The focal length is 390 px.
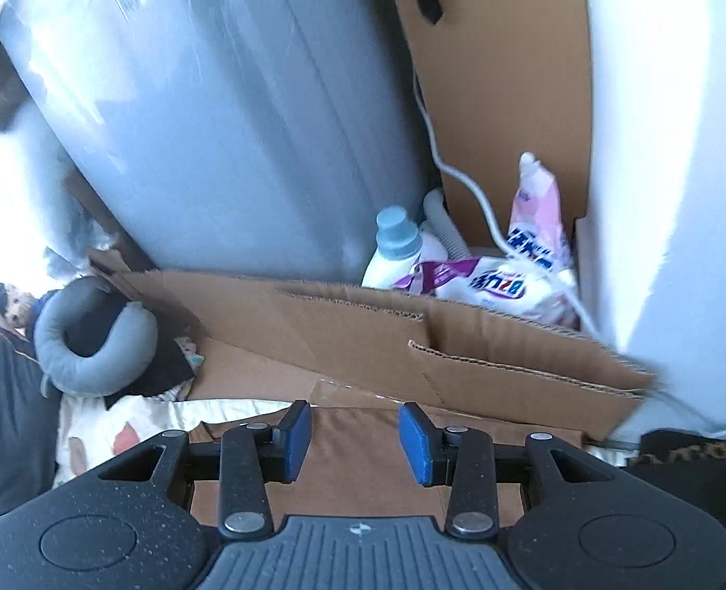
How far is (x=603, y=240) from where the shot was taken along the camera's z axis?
423mm

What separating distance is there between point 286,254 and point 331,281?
0.071 m

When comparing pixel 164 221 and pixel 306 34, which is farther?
pixel 164 221

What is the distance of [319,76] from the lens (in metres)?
0.394

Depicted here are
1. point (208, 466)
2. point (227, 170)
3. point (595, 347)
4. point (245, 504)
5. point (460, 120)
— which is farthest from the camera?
point (460, 120)

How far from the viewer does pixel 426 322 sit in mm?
407

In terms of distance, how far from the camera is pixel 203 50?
29.1 cm

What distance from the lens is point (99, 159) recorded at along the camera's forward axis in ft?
1.551

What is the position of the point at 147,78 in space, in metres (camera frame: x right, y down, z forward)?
(-0.235, -0.243, 0.328)

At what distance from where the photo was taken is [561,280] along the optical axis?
35.2 cm

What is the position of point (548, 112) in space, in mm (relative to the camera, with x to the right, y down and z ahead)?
(259, -261, 455)

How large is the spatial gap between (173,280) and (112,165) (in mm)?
237

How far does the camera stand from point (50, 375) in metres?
0.590

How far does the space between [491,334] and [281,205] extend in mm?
275

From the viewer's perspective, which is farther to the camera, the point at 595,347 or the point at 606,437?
the point at 606,437

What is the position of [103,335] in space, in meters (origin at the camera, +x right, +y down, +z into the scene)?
(-0.540, 0.077, 0.667)

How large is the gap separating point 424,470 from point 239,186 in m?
0.417

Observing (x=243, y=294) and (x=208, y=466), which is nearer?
(x=208, y=466)

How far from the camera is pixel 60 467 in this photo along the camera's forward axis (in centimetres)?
62.3

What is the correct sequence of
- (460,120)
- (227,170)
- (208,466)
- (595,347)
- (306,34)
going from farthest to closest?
(460,120) → (227,170) → (306,34) → (595,347) → (208,466)

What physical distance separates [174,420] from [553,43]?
0.855 metres

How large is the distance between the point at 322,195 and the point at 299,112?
106 mm

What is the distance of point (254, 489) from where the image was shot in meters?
0.064
